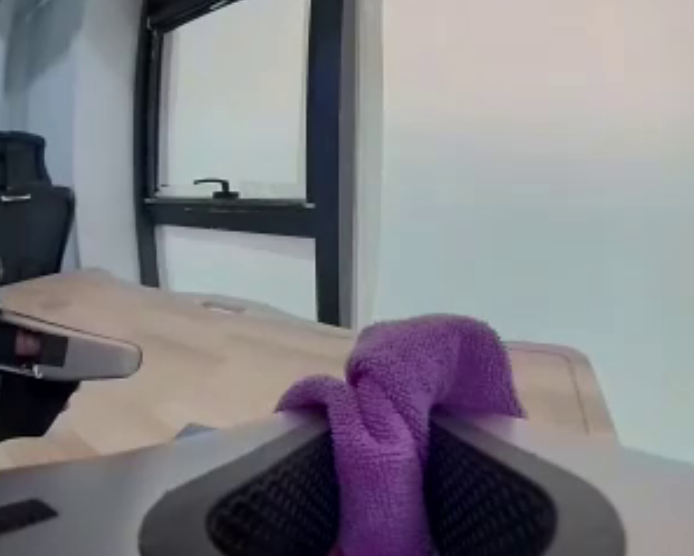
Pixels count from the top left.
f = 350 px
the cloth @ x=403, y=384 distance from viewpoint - 9.0 centimetres
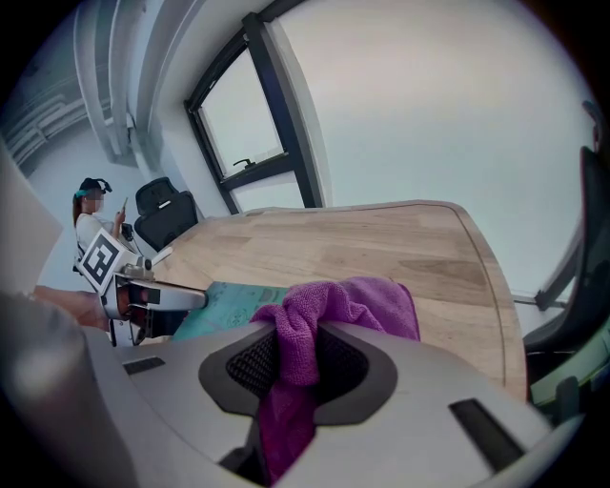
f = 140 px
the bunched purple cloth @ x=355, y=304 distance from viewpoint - 10.3 centimetres
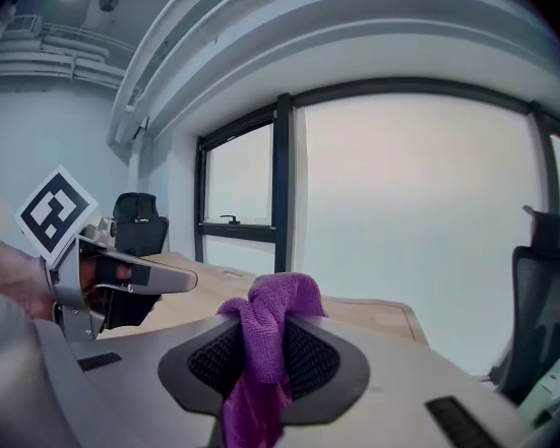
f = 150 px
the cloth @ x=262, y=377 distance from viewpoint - 7.0 centimetres
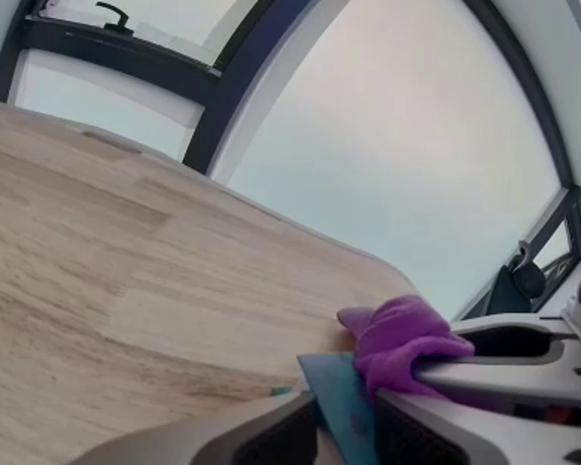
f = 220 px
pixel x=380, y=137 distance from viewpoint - 73.5 centimetres
